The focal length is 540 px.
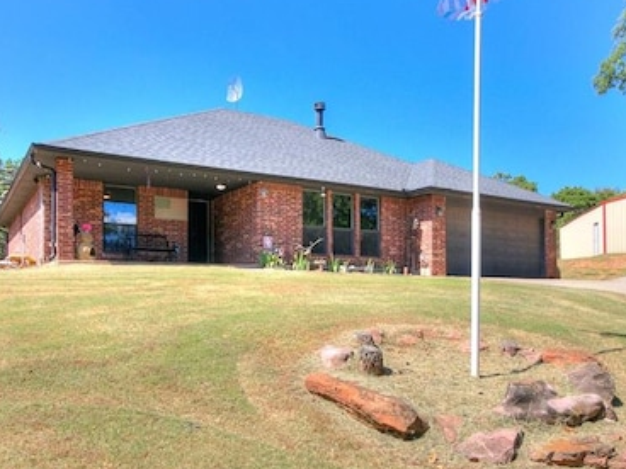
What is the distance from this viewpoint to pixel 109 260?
15682mm

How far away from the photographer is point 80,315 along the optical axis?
7.03 metres

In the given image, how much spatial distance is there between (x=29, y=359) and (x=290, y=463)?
10.1 ft

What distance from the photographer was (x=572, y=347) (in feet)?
20.6

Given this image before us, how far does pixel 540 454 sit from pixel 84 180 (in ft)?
49.7

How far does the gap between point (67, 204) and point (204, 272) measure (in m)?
4.84

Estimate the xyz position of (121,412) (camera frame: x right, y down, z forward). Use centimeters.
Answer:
(-150, 141, 419)

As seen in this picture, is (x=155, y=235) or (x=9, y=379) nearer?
(x=9, y=379)

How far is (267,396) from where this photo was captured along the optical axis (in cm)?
467

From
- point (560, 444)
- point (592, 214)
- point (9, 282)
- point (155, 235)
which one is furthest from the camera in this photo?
point (592, 214)

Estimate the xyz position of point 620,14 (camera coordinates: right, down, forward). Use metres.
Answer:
(11.43, -8.11, 20.08)

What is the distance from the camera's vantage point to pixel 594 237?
35.1 m

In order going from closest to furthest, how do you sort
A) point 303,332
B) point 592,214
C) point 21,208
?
point 303,332
point 21,208
point 592,214

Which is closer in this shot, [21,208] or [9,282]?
[9,282]

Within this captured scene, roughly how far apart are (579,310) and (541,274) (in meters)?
12.3

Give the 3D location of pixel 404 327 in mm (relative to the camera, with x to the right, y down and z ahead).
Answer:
(1152, 1182, 6620)

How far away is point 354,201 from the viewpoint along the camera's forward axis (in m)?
18.3

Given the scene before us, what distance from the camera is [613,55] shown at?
65.9 feet

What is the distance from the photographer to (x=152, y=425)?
3.98 m

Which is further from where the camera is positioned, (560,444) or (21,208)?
(21,208)

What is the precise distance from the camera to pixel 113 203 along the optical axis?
16747mm

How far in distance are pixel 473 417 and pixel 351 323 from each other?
2.39 meters

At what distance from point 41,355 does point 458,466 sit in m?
4.10
